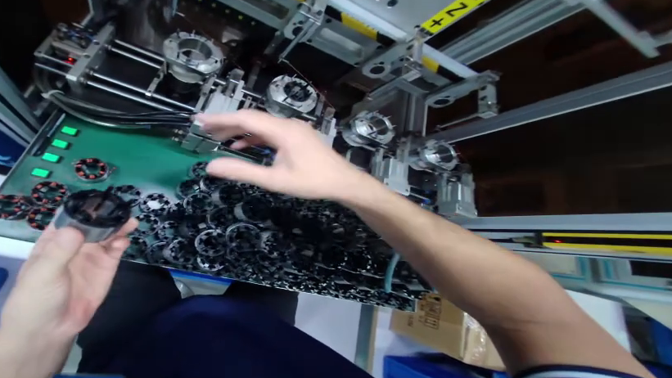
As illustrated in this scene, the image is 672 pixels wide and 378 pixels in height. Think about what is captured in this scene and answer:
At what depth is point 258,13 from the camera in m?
0.443

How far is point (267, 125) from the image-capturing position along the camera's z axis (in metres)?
0.228

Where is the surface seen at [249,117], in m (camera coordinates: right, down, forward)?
(-0.075, -0.088, 0.226)

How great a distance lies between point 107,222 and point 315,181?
17.8 centimetres

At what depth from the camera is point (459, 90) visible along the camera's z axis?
64.6 centimetres

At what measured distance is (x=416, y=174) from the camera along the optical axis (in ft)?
2.962

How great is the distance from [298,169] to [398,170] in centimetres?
36.5

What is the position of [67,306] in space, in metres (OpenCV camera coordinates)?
(-0.210, 0.132, 0.146)

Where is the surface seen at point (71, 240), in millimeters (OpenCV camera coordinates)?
(-173, 49, 123)

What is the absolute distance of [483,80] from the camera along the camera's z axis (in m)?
0.601

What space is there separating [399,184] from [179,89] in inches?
18.60

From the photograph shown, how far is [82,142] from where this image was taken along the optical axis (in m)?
0.324

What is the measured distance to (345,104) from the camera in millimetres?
907

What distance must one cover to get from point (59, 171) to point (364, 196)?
18.26 inches

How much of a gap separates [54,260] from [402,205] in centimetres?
29.3

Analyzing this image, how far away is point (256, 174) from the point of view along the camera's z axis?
223 mm

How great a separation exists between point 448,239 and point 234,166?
21.6 cm

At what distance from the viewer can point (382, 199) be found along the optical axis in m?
0.270
